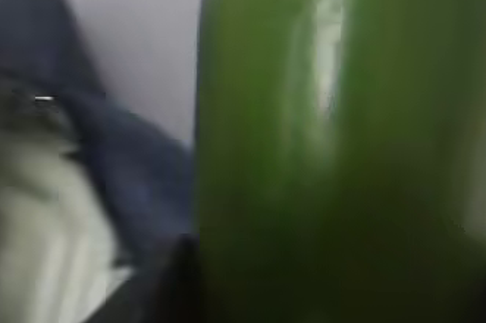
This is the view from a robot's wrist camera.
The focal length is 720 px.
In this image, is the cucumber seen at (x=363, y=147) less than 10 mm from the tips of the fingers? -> No
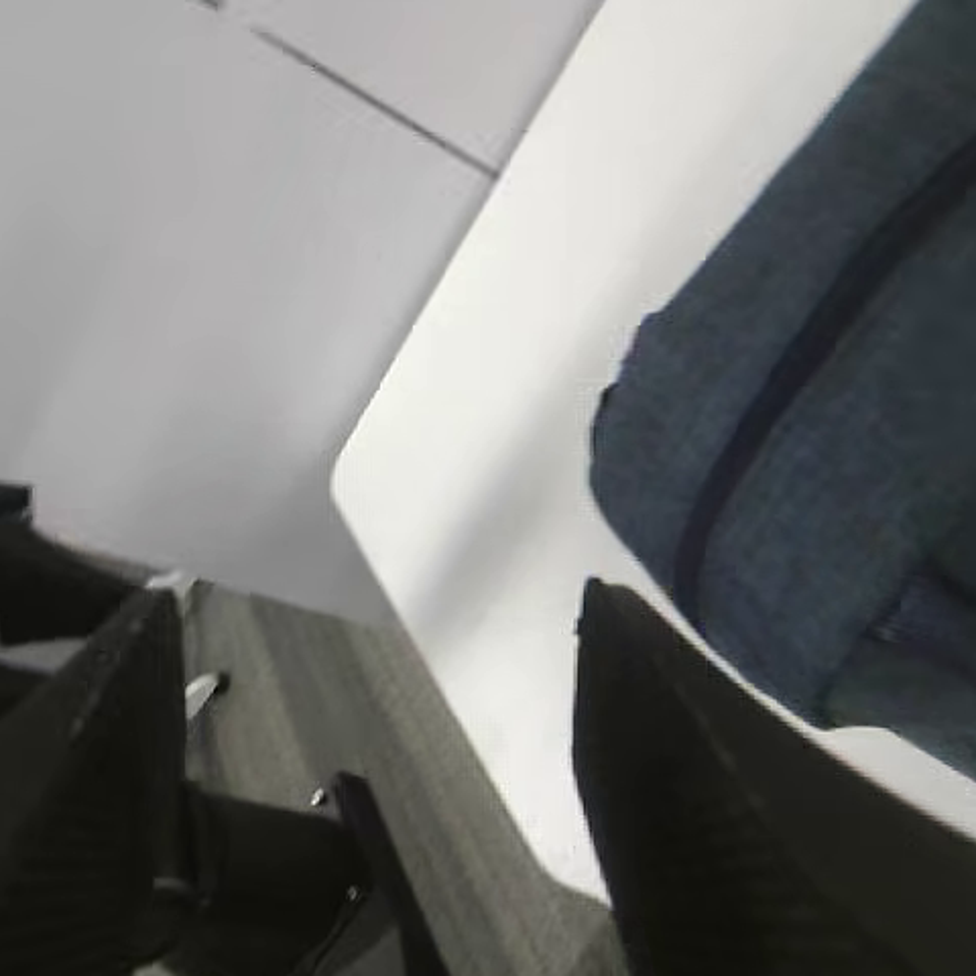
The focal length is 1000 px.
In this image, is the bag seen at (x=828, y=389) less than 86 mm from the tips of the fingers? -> No
